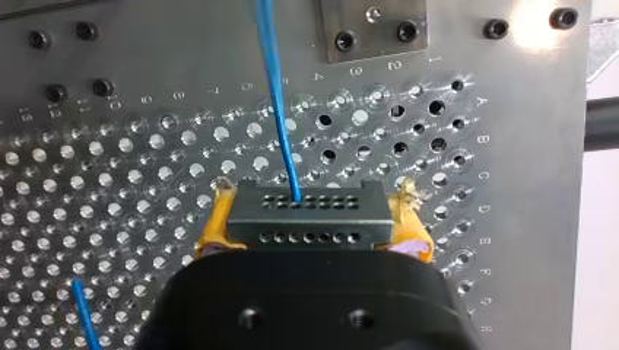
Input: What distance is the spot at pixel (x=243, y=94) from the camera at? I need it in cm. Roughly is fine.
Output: I'd say 24 cm.
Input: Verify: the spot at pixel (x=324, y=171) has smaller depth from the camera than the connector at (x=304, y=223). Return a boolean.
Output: False
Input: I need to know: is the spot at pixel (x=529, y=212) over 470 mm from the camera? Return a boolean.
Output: False
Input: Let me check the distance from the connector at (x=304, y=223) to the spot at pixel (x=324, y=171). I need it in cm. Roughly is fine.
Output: Approximately 14 cm.
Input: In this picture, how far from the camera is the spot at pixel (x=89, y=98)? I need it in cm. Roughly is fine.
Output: I'd estimate 26 cm.
